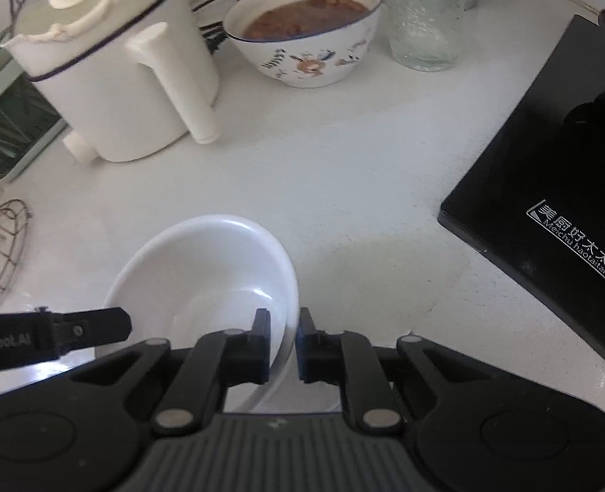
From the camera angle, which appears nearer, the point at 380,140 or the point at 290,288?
the point at 290,288

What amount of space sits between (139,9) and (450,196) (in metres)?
0.270

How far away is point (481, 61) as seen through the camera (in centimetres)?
29.3

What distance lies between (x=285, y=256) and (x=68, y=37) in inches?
8.97

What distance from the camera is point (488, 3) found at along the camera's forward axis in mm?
349

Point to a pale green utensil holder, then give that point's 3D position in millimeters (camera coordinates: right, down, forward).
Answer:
(7, 128), at (-395, -154, 328)

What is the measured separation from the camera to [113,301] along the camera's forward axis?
161 mm

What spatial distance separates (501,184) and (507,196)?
0.010 m

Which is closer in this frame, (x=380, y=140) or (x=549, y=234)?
(x=549, y=234)

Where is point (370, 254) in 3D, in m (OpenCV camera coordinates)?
(0.044, 0.006, 0.226)

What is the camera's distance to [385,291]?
21.3cm

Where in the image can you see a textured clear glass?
(421, 9)

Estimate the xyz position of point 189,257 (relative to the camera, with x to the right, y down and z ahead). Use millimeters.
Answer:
(-58, 6, 174)

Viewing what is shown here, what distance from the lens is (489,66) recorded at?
0.288 m

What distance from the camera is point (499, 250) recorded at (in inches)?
7.81

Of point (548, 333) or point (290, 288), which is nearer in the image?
point (290, 288)

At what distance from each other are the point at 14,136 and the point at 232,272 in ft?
1.389

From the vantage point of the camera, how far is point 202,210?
27.0 cm

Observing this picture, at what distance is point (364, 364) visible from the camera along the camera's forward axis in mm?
82

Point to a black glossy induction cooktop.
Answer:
(550, 166)
